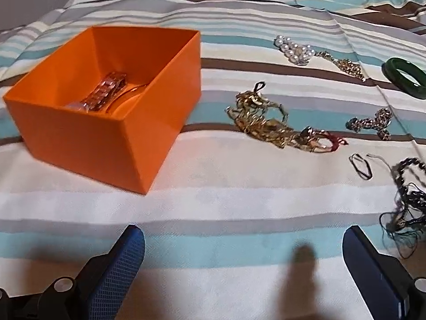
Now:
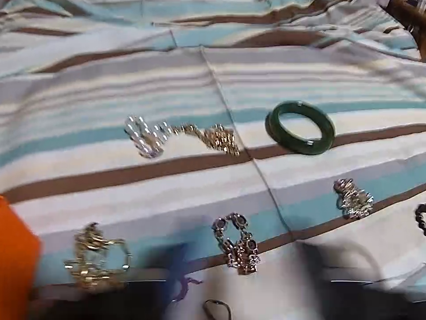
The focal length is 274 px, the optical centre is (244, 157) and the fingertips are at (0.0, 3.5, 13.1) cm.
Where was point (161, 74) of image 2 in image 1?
[297, 18]
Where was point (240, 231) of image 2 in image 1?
[374, 124]
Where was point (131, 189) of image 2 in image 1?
[283, 78]
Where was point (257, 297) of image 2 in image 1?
[390, 165]
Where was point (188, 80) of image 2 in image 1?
[320, 27]
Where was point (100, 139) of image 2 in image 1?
[253, 44]
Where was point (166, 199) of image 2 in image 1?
[313, 90]
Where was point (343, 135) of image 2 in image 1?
out of view
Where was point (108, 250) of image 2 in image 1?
[266, 109]
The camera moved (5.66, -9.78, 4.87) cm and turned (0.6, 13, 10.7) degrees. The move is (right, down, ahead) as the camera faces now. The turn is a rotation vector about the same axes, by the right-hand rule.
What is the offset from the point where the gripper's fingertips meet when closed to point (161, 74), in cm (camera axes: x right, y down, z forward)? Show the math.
In image 1: (297, 18)
Lens distortion: too large to triangulate
Estimated depth ~ 30.3 cm
Right of the camera ~ -9.8 cm
Down from the camera ~ -9.8 cm
Offset = (right, down, depth) - fingertips = (-9.8, -9.8, 30.3) - (0.0, 3.5, 13.1) = (-9.8, -13.3, 17.2) cm
Would the fingertips close on that exact spot? no
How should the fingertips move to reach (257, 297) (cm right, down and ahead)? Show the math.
In image 1: (390, 165)
Lens distortion: too large to triangulate
Estimated depth ~ 16.0 cm
Right of the camera ~ 0.9 cm
Down from the camera ~ 9.0 cm
Offset = (right, down, depth) - fingertips = (0.9, 9.0, 16.0) - (0.0, 3.5, 13.1) = (0.9, 5.5, 2.9) cm
Would the fingertips close on that exact spot? no
